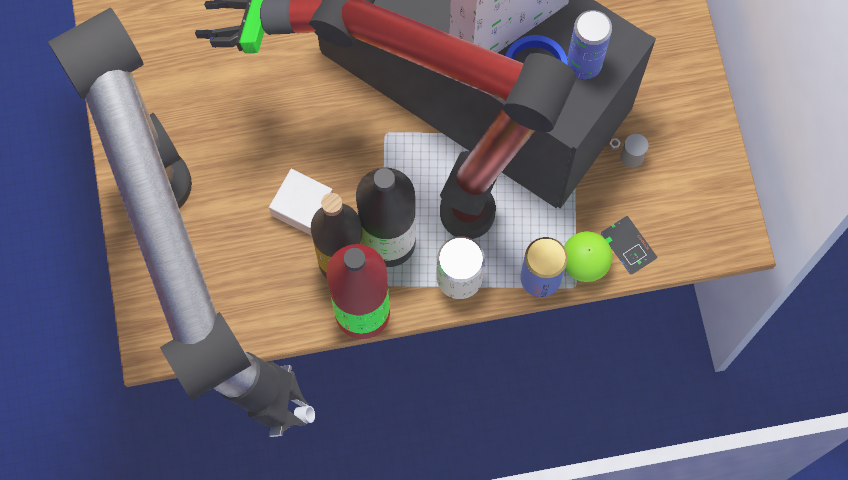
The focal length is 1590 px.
[INFO] lens-to-point [393, 217] distance: 2.3 meters
[INFO] distance camera to point [439, 285]: 2.5 meters
[INFO] the can located at [460, 267] range from camera: 2.4 meters
[INFO] camera-to-card located at [629, 245] distance: 2.6 meters
[INFO] the bottle located at [359, 291] camera range: 2.3 meters
[INFO] point [143, 121] depth value: 2.0 meters
